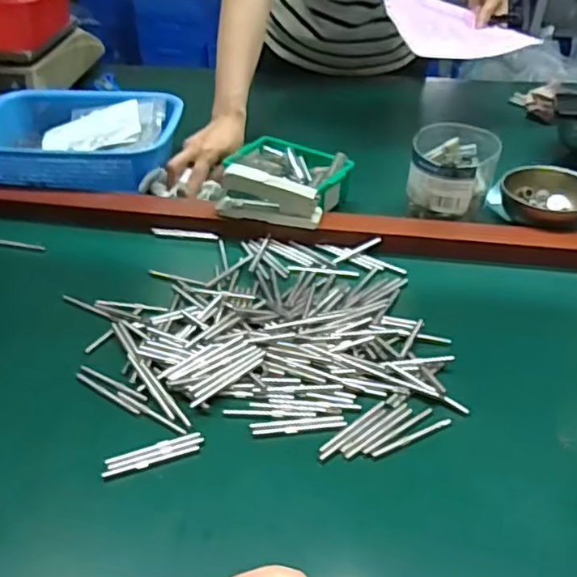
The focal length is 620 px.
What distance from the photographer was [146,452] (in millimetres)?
479

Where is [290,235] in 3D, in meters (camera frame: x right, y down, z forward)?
(0.001, -0.061, 0.743)

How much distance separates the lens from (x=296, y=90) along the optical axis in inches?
49.58

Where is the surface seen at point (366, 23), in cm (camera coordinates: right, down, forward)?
(13.4, -45.7, 113.3)

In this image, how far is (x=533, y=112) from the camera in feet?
3.590

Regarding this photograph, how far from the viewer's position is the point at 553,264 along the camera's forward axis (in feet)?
2.421

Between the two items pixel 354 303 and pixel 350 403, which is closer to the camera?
pixel 350 403

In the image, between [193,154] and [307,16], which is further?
[307,16]

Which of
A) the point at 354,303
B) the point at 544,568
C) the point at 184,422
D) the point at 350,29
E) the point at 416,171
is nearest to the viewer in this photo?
the point at 544,568

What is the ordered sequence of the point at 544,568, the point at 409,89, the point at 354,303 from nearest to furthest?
1. the point at 544,568
2. the point at 354,303
3. the point at 409,89

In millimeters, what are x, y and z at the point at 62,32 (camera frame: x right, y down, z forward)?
(-389, -437, 1075)

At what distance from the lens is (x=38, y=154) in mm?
861

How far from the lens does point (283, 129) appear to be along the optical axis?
1298 mm

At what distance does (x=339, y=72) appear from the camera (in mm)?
1232

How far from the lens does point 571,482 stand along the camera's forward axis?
49.2cm

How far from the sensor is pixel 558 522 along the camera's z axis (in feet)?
1.528

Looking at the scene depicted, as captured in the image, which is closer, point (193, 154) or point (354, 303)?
point (354, 303)

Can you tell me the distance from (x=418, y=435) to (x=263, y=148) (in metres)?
0.493

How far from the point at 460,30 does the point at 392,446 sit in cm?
77.2

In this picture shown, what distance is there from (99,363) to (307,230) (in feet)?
0.979

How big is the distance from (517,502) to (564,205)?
0.454 metres

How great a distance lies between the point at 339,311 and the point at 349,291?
0.040m

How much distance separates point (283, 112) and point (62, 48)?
43.2 centimetres
